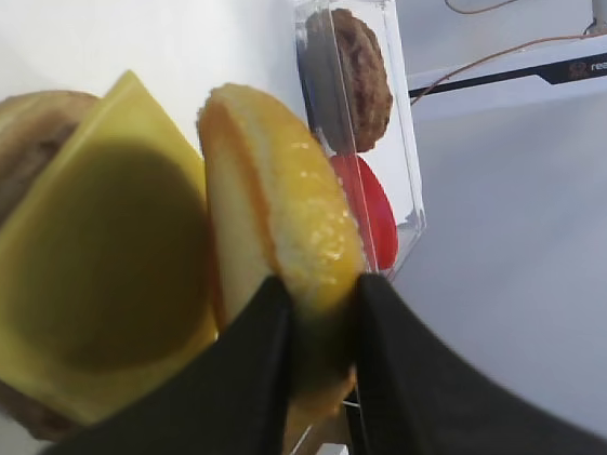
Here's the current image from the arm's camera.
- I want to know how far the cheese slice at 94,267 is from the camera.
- From where the picture was taken, the cheese slice at 94,267 is about 141 mm away.
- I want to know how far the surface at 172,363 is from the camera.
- From where the picture was taken, the surface at 172,363 is about 165 mm away.
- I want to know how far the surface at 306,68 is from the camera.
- From where the picture was taken, the surface at 306,68 is about 324 mm away.
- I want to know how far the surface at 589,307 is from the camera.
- From where the picture was taken, the surface at 589,307 is about 1693 mm away.
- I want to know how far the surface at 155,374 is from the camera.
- From where the picture was taken, the surface at 155,374 is about 158 mm away.
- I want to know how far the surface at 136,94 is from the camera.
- From where the picture was taken, the surface at 136,94 is about 158 mm away.
